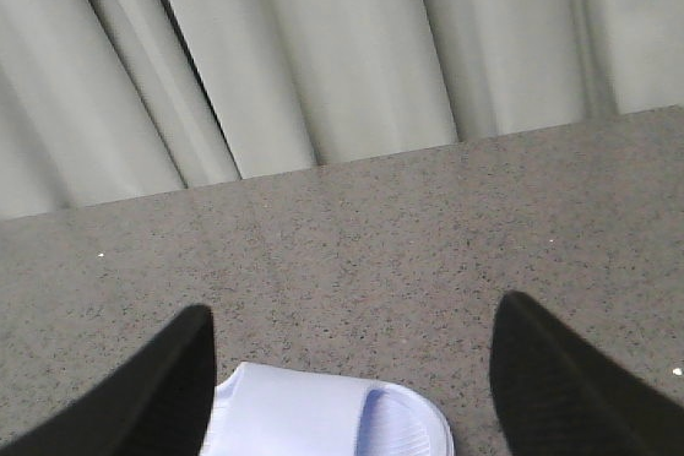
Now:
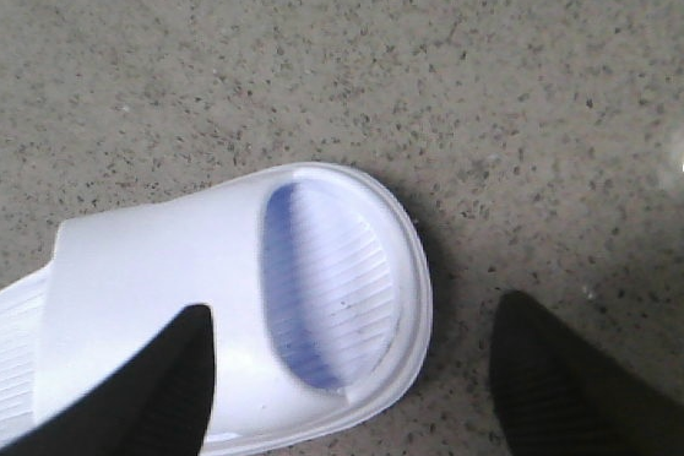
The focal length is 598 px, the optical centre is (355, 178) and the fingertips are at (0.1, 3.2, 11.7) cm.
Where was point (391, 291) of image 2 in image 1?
out of view
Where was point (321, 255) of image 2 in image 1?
[387, 441]
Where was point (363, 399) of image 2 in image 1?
out of view
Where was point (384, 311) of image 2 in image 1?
out of view
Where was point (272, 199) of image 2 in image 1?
[370, 394]
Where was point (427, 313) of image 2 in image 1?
out of view
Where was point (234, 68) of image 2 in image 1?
[356, 319]
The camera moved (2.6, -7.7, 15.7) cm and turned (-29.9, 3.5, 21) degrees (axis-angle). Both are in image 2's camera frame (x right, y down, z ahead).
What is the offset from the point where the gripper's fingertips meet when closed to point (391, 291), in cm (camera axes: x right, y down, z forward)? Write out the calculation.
In image 1: out of view, so can't triangulate
Estimated depth ≈ 18.7 cm
Right of the camera = (x - centre x) × depth / focal length = (391 - 355) × 18.7 / 598 = 1.1 cm
Down from the camera = (y - centre y) × depth / focal length = (291 - 178) × 18.7 / 598 = 3.5 cm
Offset = (right, down, depth) - fingertips = (1.1, 3.5, 18.7) - (0.1, 3.2, 11.7) = (1.0, 0.3, 7.0) cm
If I closed now, would that point be between the fingertips? no
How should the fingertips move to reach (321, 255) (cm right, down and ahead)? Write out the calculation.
In image 1: (387, 441)
Lens distortion: small
With the camera's turn undone = (387, 441) rotated by (29.9, -3.5, -21) degrees = (379, 100)
Disparity in y = 100 - 255 = -155 px
Pixels from centre = 100 - 178 = -78 px
Depth = (focal length × move down - pixels from centre × move ahead) / disparity = (598 × (-7.7) - (-78) × 15.7) / (-155) = (-4604.6 - (-1224.6)) / (-155) = -3380 / (-155) = 21.8 cm
Right of the camera = (x - centre x) × depth / focal length = (321 - 355) × 21.8 / 598 = -1.2 cm
Down from the camera = (y - centre y) × depth / focal length = (255 - 178) × 21.8 / 598 = 2.8 cm
Offset = (right, down, depth) - fingertips = (-1.2, 2.8, 21.8) - (0.1, 3.2, 11.7) = (-1.3, -0.4, 10.1) cm
If I closed now, would that point be between the fingertips? no
